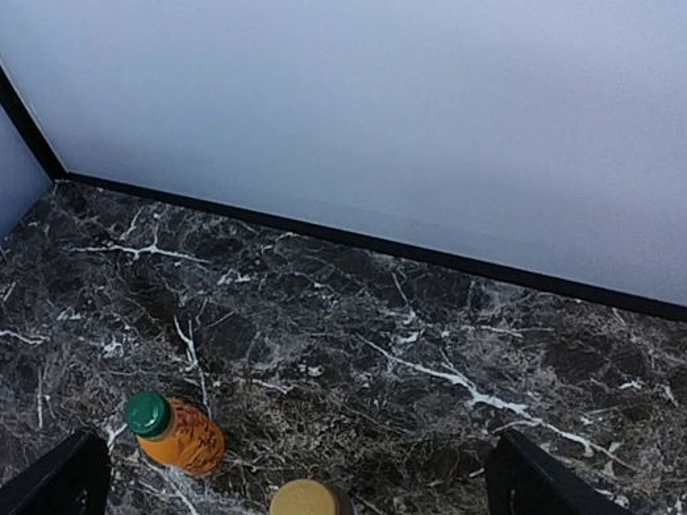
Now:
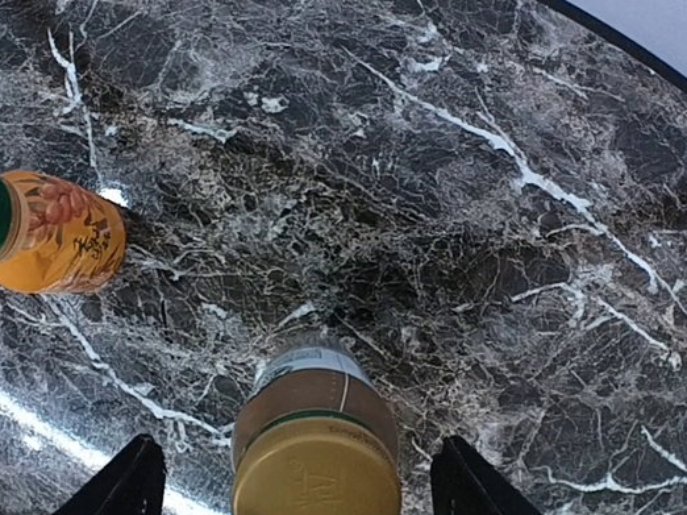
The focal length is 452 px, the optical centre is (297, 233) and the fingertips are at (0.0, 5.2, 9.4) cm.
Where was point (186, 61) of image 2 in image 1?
[263, 345]
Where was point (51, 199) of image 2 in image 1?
[189, 413]
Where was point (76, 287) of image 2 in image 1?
[192, 469]
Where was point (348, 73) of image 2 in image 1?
[359, 349]
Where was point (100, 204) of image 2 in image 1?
[212, 423]
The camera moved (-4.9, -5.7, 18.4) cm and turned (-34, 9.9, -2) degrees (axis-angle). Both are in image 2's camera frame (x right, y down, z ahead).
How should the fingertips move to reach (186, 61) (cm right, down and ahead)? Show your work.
In image 1: (263, 345)
Lens distortion: too large to triangulate
Estimated depth ≈ 28.1 cm
Right of the camera ≈ -7.5 cm
Down from the camera ≈ -11.5 cm
From the fingertips = (right, down, depth) - fingertips = (-7.5, -11.5, 28.1) - (0.0, 5.2, 9.4) = (-7.5, -16.7, 18.7) cm
Between the fingers? no
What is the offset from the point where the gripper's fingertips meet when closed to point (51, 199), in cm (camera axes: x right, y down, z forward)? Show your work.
In image 1: (189, 413)
Lens distortion: too large to triangulate
Estimated depth ≈ 18.9 cm
Right of the camera ≈ -11.5 cm
Down from the camera ≈ -1.6 cm
From the fingertips = (right, down, depth) - fingertips = (-11.5, -1.6, 18.9) - (0.0, 5.2, 9.4) = (-11.5, -6.8, 9.5) cm
Between the fingers? no
